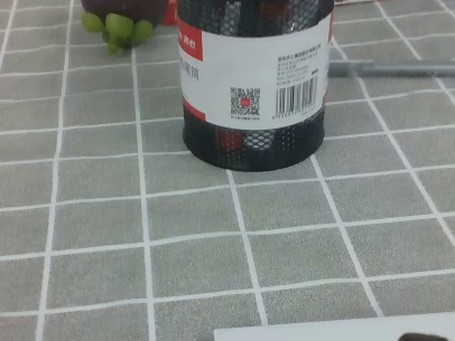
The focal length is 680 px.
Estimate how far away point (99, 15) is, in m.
0.478
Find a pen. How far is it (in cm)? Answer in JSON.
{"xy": [434, 72], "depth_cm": 44.0}
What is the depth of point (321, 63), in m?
0.348
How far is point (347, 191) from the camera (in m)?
0.355
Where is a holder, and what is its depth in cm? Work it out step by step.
Location: (253, 76)
Edge pixels: (179, 67), (328, 67)
Span in the image = 328 − 179 = 149 px
True span ≈ 7.8 cm
Distance = focal length × true span ÷ span in the image = 680 × 7.8 ÷ 149 = 35.6 cm
